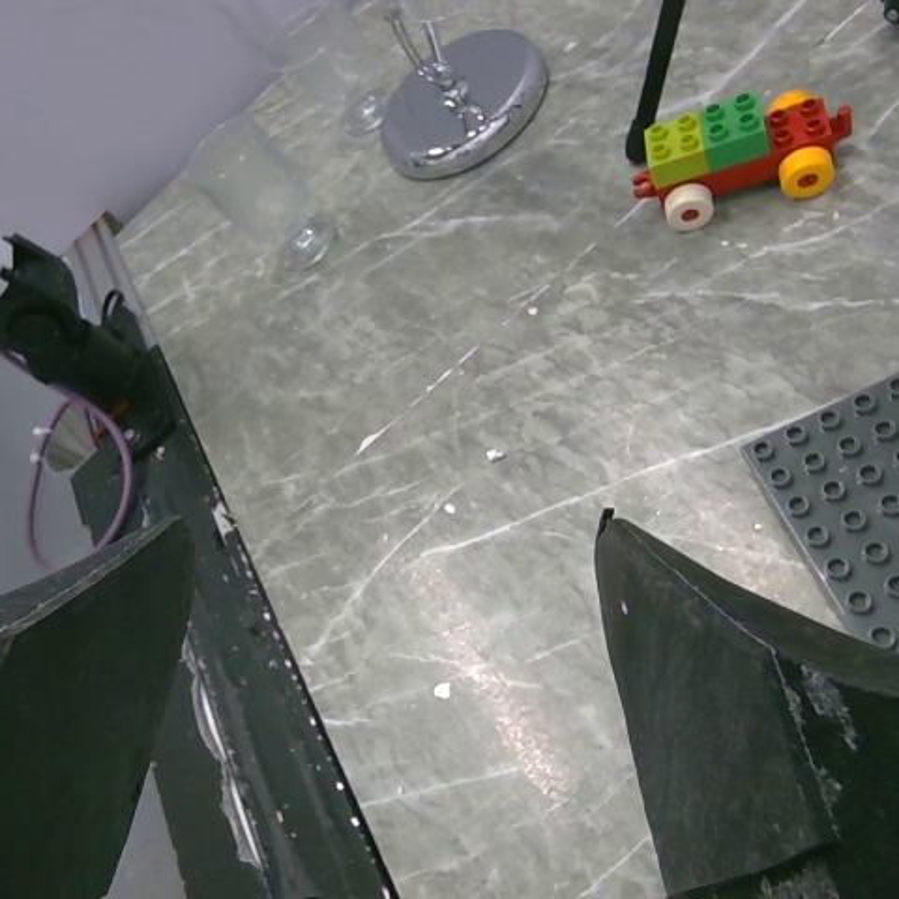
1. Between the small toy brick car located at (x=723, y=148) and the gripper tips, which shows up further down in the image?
The gripper tips
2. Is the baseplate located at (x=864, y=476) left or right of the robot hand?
Right
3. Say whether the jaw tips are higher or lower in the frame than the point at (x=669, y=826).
Higher
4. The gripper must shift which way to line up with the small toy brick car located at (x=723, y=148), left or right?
Right
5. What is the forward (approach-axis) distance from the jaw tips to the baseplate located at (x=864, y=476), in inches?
4.6 inches
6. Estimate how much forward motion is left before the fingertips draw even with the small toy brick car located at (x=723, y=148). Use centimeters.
31.2 centimeters
